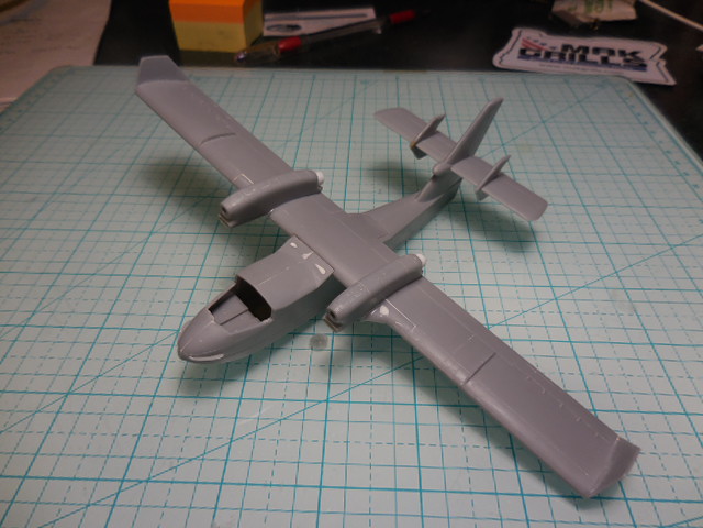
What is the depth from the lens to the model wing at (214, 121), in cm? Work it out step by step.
Edges: (140, 61), (269, 179)
Actual size across the view ~ 6.4 cm
Size in the image = sqrt((269 - 140)**2 + (179 - 61)**2) = 175 px
Focal length ~ 510 px
Distance = focal length * actual size / size in the image = 510 * 6.4 / 175 = 18.7 cm
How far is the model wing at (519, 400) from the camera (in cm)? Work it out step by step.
Edges: (388, 297), (619, 480)
Actual size across the view ~ 8.2 cm
Size in the image = sqrt((619 - 388)**2 + (480 - 297)**2) = 295 px
Distance = focal length * actual size / size in the image = 510 * 8.2 / 295 = 14.2 cm
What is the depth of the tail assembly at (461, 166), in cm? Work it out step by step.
Edges: (378, 110), (541, 215)
Actual size across the view ~ 7.5 cm
Size in the image = sqrt((541 - 378)**2 + (215 - 110)**2) = 194 px
Distance = focal length * actual size / size in the image = 510 * 7.5 / 194 = 19.7 cm
